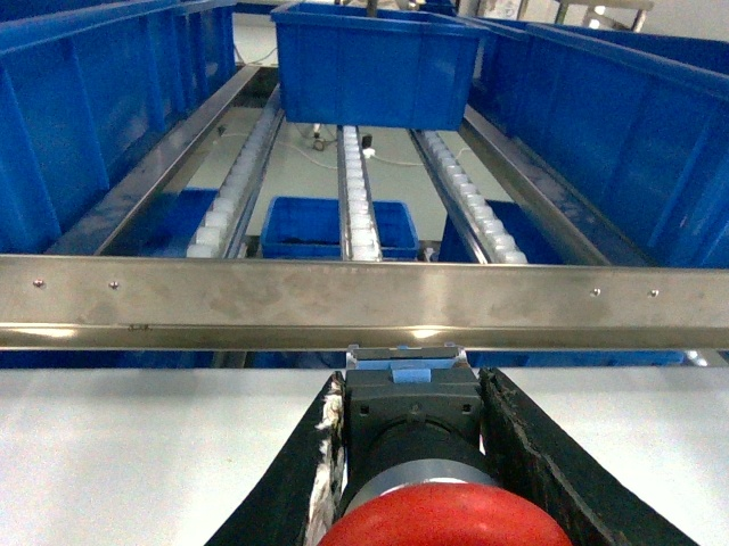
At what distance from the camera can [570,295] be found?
15.68 inches

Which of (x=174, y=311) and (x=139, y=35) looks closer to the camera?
(x=174, y=311)

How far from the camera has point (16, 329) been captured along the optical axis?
0.369 m

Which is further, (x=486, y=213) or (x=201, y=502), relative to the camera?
(x=486, y=213)

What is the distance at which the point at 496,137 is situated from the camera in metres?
0.740

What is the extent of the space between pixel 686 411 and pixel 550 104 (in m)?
0.443

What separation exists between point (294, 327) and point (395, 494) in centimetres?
33.5

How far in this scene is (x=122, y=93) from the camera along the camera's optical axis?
0.499 meters

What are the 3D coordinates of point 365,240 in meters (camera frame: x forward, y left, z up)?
(0.459, 0.010, 0.043)

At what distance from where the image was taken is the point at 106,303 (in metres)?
0.363

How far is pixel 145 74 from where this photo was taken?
0.559 m

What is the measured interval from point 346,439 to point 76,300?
1.162 feet

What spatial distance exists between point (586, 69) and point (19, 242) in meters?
0.627

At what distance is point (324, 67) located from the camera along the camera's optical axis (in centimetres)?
73.0

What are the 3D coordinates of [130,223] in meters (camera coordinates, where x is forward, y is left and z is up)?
(0.420, 0.224, 0.056)

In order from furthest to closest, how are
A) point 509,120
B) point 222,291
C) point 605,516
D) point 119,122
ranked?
1. point 509,120
2. point 119,122
3. point 222,291
4. point 605,516

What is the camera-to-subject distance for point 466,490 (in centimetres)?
6.2

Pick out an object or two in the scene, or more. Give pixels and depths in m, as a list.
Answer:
- red button (450, 526): 0.058 m
